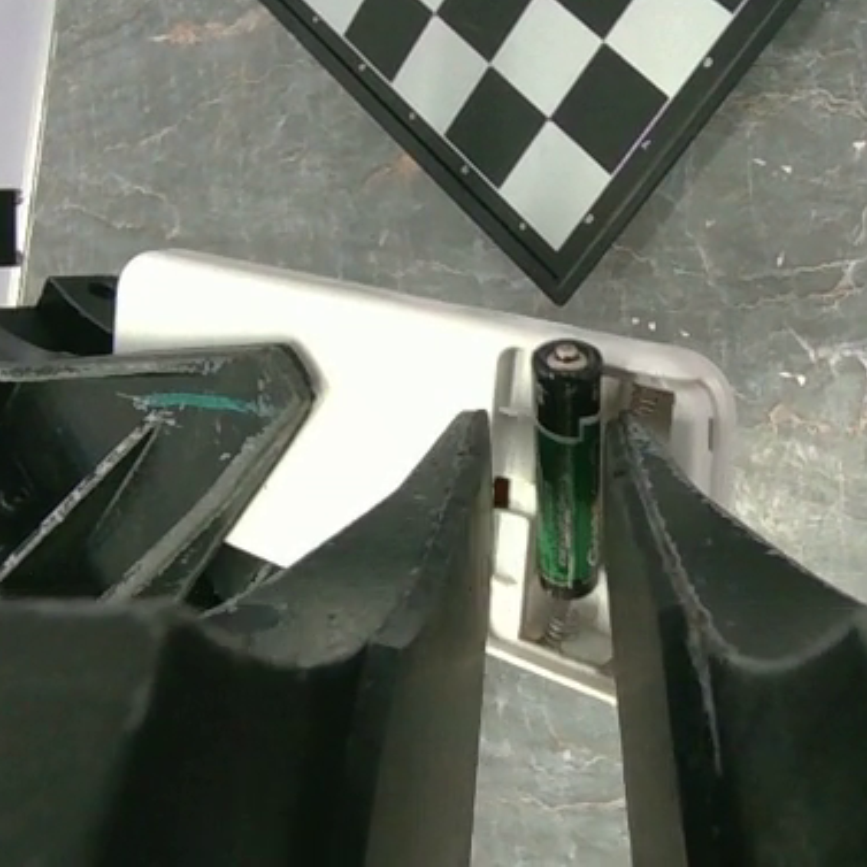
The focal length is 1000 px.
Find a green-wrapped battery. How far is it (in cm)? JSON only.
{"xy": [566, 359], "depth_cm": 14.4}
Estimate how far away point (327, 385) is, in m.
0.173
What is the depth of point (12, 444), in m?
0.208
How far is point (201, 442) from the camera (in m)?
0.181
